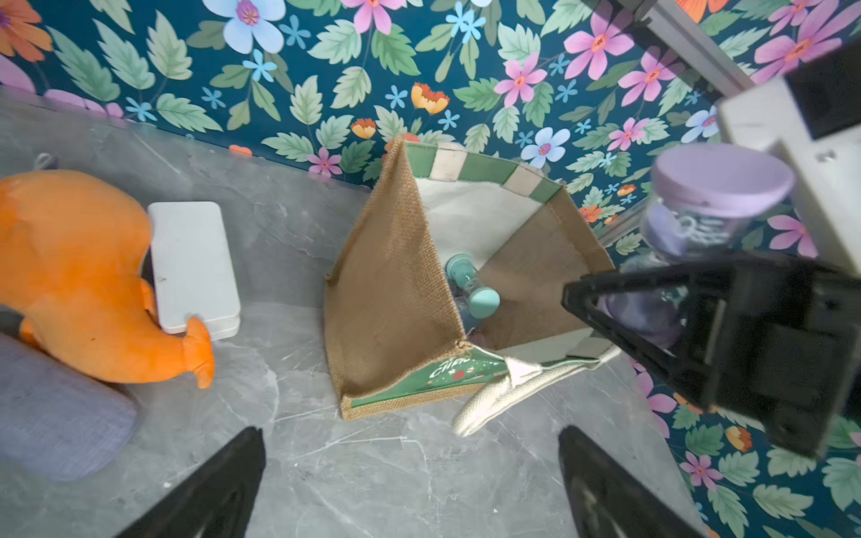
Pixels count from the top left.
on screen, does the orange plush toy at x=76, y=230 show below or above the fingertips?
above
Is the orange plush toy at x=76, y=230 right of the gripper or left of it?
left
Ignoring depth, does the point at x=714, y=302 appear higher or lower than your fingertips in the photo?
higher
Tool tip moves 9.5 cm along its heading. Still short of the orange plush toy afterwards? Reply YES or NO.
YES
